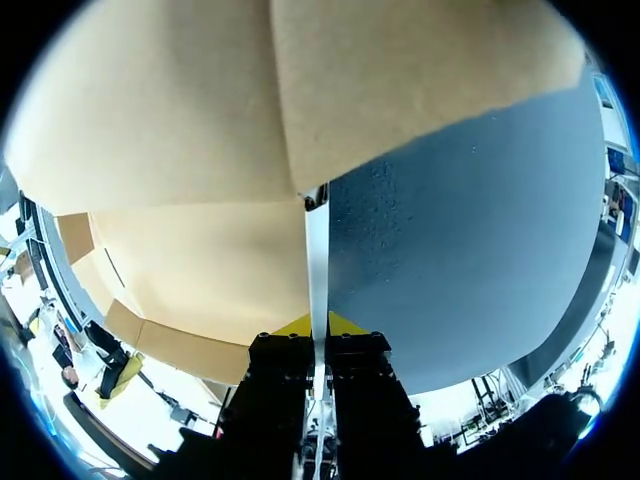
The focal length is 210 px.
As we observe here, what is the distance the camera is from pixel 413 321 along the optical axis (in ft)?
0.511

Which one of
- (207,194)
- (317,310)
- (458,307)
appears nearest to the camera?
(317,310)

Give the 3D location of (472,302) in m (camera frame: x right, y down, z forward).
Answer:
(0.134, 0.055, 0.148)

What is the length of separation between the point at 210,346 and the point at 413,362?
0.649ft

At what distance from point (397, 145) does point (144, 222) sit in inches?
6.69

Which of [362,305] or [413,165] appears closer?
[413,165]

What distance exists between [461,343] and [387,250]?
0.508 ft

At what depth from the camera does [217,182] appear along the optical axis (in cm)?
9.6

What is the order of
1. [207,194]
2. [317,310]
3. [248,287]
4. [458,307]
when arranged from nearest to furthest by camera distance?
[317,310] < [207,194] < [248,287] < [458,307]

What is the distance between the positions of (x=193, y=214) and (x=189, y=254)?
2.8 cm

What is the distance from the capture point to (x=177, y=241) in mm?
110

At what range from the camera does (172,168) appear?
0.298 ft

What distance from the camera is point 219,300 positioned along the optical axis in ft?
0.415

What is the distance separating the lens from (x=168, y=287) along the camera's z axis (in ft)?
0.416

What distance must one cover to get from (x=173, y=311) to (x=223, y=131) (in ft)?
0.479

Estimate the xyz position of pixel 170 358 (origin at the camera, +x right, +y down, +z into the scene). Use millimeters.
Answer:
(-131, 102, 125)

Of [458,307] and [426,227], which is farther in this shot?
[458,307]

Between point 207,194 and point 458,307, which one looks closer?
point 207,194

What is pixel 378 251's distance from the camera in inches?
5.19

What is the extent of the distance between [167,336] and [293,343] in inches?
6.09

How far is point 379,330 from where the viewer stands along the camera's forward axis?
16.0 centimetres

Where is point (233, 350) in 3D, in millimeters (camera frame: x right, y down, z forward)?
(-71, 88, 142)

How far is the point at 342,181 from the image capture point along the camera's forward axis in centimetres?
11.6
